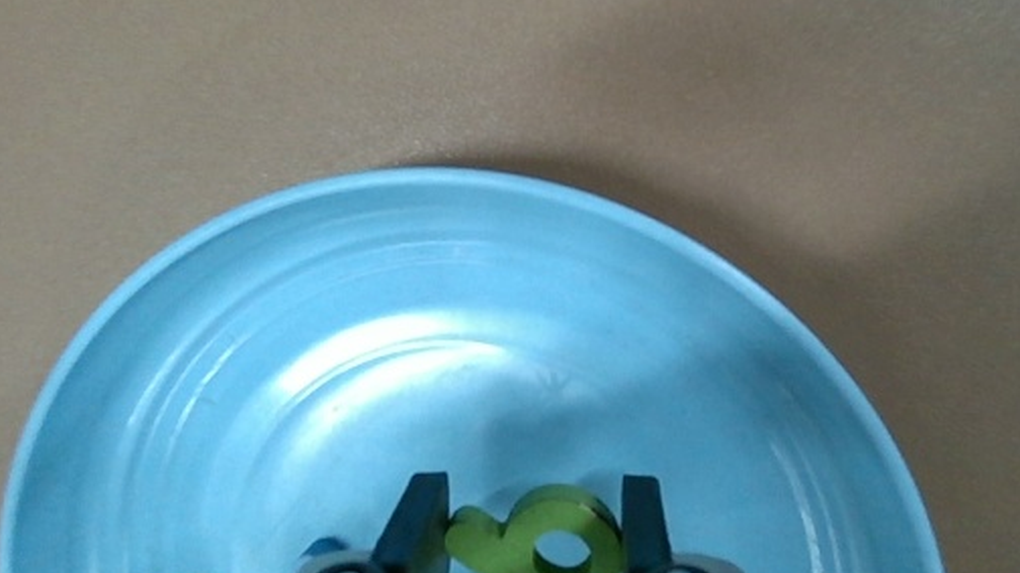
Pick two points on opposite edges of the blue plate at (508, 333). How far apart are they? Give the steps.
Actual size ≈ 16.9 cm
Edges: (29, 424), (869, 408)
Size in pixels = sqrt((869 - 29)^2 + (424 - 408)^2) = 840 px
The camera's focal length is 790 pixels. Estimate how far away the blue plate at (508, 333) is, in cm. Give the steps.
Depth = focal length * actual size / size in pixels = 790 * 16.9 / 840 = 15.9 cm
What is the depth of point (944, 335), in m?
0.17
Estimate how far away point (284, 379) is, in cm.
17.9
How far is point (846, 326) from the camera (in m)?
0.17
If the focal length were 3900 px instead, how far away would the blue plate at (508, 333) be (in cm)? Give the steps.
Depth = focal length * actual size / size in pixels = 3900 * 16.9 / 840 = 78.5 cm
